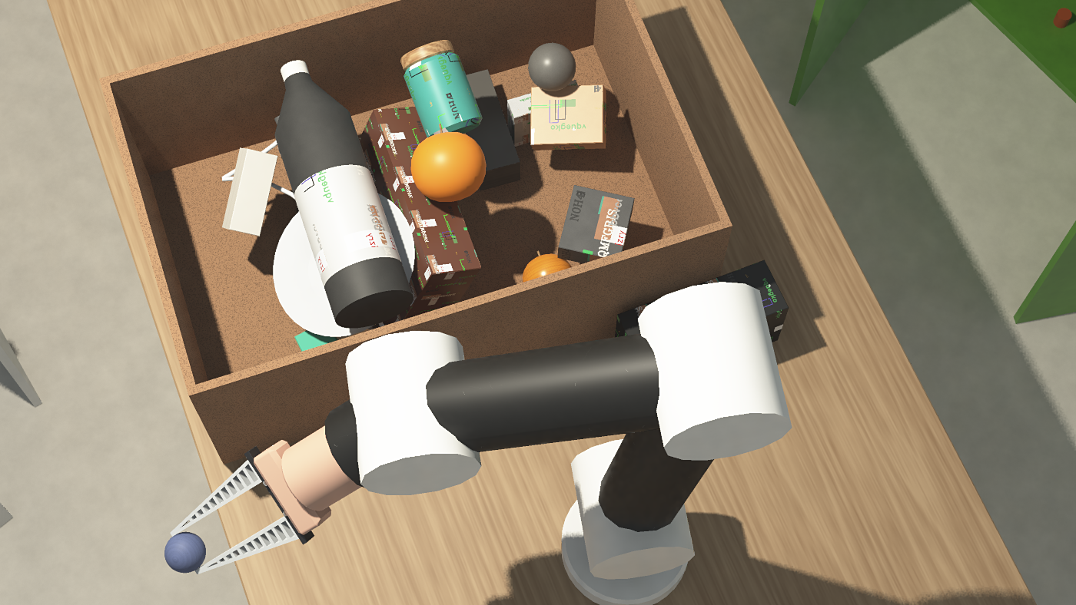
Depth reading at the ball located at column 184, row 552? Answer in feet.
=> 5.4 ft.
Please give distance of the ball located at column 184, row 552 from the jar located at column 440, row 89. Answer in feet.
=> 1.9 ft.
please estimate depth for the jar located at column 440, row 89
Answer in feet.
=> 6.3 ft.
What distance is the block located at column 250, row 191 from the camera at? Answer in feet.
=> 6.4 ft.
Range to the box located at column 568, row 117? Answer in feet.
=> 6.7 ft.
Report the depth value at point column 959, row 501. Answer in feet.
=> 6.4 ft.
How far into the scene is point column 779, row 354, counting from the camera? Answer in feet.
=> 6.6 ft.
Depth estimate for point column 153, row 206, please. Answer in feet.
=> 6.5 ft.
